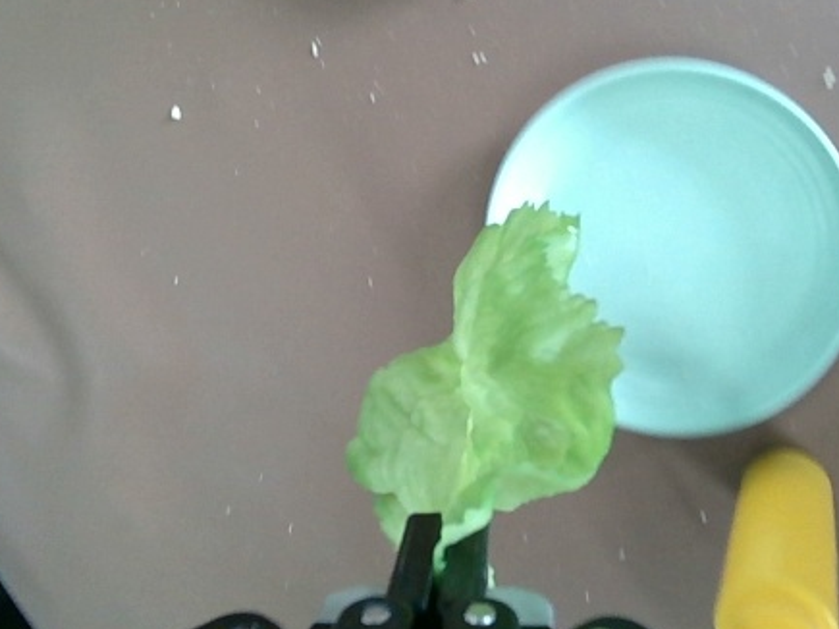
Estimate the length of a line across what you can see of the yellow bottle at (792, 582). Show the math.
Real span ≈ 4.9 cm
Opposite edges: (720, 582), (838, 582)
Span in the image = 838 − 720 = 118 px
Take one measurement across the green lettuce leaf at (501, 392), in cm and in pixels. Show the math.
Real span ≈ 4.3 cm
Opposite edges: (440, 346), (598, 465)
Span in the image = √((598 − 440)² + (465 − 346)²) = 198 px
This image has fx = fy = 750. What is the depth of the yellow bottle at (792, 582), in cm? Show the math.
Distance = focal length × real span / span in the image = 750 × 4.9 / 118 = 31.1 cm
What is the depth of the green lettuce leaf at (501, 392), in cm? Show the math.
Distance = focal length × real span / span in the image = 750 × 4.3 / 198 = 16.3 cm
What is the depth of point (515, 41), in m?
0.42
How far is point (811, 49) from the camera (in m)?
0.37
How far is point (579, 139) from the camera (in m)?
0.41
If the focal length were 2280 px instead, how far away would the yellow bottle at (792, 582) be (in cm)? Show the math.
Distance = focal length × real span / span in the image = 2280 × 4.9 / 118 = 94.7 cm
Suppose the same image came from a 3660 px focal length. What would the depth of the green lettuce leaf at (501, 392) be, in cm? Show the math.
Distance = focal length × real span / span in the image = 3660 × 4.3 / 198 = 79.5 cm
